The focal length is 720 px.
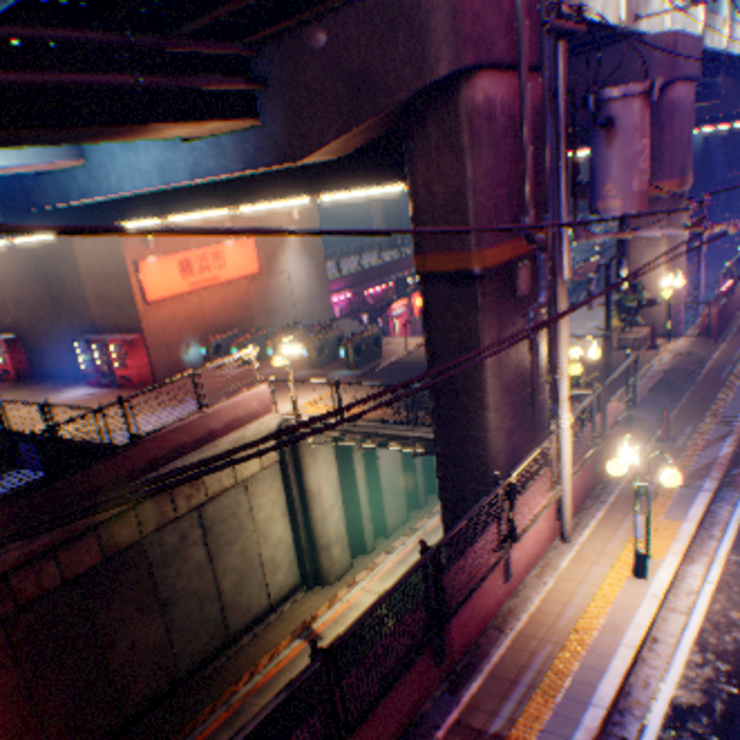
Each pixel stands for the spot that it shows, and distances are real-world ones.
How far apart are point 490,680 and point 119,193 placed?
13581 millimetres

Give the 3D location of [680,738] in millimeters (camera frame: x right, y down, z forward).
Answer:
(3797, 4517, 8241)

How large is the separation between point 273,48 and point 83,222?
9151 mm

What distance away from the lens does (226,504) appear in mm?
20623

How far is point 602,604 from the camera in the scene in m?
10.8

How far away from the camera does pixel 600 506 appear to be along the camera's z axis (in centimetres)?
1406

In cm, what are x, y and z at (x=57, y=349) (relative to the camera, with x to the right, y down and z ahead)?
(-1395, -71, 3190)

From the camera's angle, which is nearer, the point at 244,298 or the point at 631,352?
the point at 631,352

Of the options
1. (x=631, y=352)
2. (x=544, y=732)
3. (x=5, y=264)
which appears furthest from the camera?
(x=5, y=264)

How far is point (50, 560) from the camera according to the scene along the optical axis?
15815 millimetres

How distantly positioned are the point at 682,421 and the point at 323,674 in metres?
14.0

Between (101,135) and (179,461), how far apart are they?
30.2 feet

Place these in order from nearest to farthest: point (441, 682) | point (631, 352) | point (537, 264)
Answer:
point (441, 682), point (537, 264), point (631, 352)

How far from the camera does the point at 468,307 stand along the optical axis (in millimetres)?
13860

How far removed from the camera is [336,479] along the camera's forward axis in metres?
23.8

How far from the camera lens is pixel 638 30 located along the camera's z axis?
22.9 meters

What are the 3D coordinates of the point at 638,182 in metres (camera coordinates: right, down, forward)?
(3.69, -2.49, 10.62)

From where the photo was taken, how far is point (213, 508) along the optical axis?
2018cm

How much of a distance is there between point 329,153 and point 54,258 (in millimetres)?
19781

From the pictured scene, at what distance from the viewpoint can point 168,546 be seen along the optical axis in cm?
1879

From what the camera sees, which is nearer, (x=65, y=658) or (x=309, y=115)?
(x=309, y=115)

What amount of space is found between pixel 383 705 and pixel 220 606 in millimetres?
13490

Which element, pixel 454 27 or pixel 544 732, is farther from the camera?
pixel 454 27
